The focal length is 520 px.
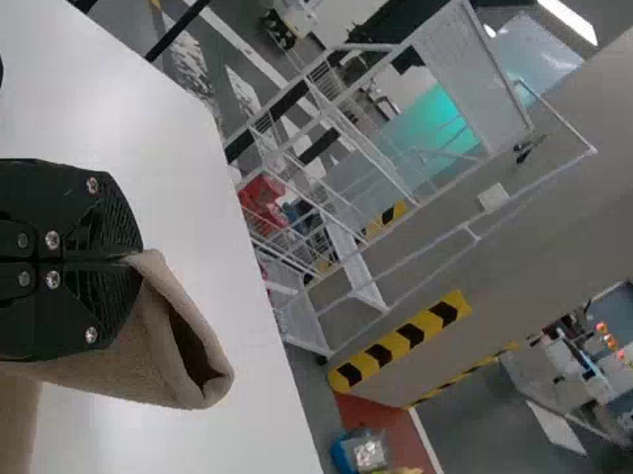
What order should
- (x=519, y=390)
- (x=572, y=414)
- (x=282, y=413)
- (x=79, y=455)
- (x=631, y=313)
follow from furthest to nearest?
(x=631, y=313) → (x=572, y=414) → (x=519, y=390) → (x=282, y=413) → (x=79, y=455)

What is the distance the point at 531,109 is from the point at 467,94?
82.8 cm

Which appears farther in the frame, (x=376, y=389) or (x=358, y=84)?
(x=376, y=389)

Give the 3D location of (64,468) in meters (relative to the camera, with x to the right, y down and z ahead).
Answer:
(-0.201, 0.186, 0.402)

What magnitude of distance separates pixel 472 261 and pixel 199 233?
1796mm

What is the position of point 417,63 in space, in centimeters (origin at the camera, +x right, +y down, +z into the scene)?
(44.4, -76.6, 230.2)

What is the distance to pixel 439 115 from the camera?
2.843 meters

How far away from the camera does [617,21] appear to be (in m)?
4.052

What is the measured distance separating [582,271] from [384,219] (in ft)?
3.279

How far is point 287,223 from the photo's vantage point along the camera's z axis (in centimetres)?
212.6

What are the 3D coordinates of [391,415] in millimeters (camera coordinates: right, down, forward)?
(429, 1033, 2928)

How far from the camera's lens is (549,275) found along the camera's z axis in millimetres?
2365

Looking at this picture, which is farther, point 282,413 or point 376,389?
point 376,389

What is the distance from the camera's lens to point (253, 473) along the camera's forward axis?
0.561m

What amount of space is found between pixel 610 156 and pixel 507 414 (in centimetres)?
371.6

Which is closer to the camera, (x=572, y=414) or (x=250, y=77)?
(x=250, y=77)

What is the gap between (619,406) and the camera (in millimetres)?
10396

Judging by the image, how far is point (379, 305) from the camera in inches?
94.93

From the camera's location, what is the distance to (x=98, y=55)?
92.6 centimetres

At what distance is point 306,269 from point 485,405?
10.596 feet

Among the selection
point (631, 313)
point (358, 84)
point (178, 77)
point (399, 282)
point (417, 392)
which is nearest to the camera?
point (358, 84)

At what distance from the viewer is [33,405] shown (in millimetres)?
387

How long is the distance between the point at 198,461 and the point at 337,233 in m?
2.082
